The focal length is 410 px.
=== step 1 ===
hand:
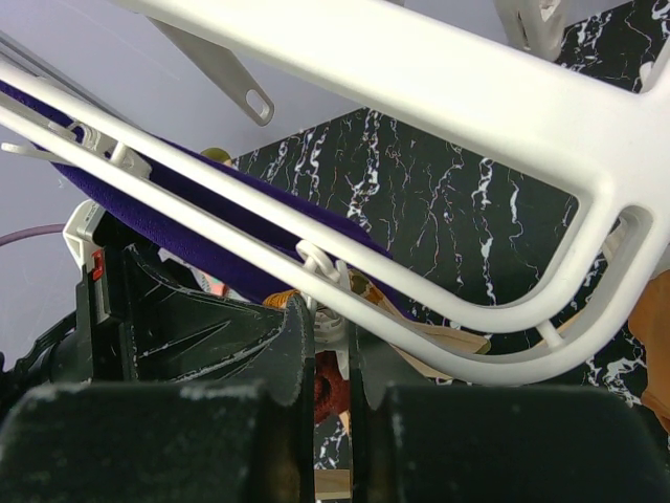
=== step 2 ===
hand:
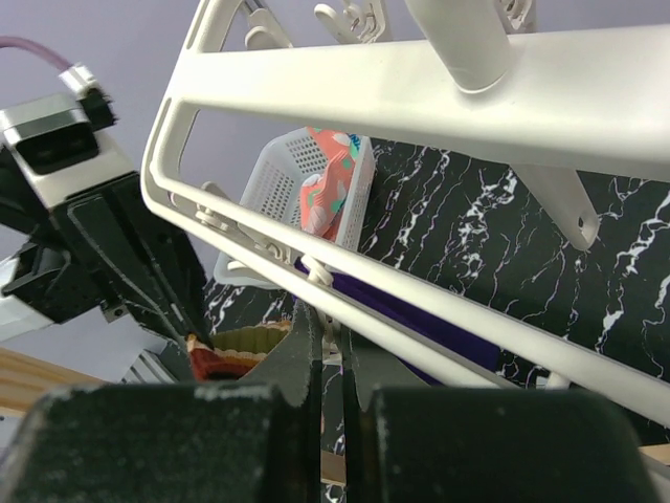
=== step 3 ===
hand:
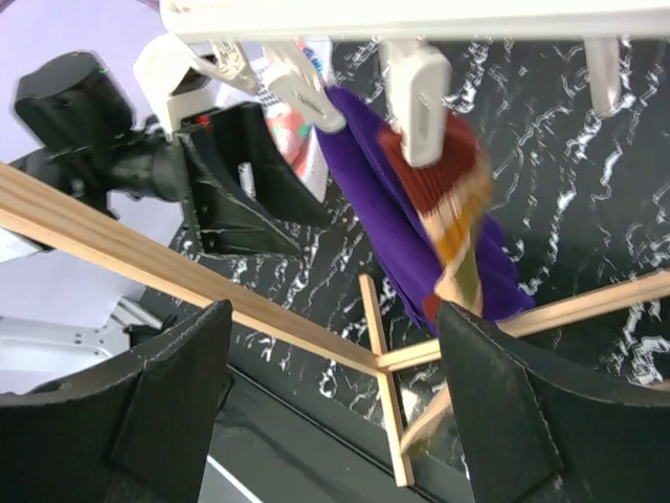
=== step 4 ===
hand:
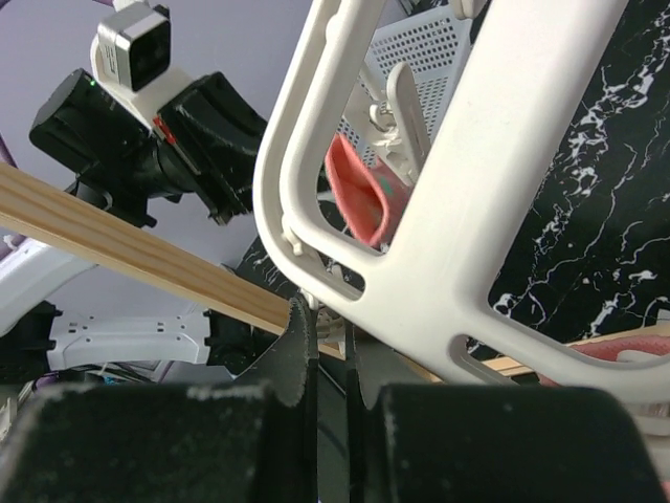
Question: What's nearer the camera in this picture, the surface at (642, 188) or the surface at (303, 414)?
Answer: surface at (303, 414)

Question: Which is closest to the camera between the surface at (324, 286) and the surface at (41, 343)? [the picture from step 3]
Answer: surface at (41, 343)

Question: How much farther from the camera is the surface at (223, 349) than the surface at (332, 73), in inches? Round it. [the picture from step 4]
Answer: 18

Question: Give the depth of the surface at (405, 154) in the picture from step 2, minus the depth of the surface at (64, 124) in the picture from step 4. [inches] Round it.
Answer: 19

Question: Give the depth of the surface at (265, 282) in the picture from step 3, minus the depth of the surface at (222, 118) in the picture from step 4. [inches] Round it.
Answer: 16

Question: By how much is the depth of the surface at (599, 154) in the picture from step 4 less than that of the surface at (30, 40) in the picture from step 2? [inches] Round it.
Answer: 5

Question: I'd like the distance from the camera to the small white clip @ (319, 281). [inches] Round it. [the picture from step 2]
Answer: 5

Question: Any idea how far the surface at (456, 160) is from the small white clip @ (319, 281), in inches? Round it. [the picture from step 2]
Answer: 26

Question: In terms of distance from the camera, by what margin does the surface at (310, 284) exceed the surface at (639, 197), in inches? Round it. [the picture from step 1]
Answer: 1

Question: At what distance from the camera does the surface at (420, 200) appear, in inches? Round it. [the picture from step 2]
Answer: 28

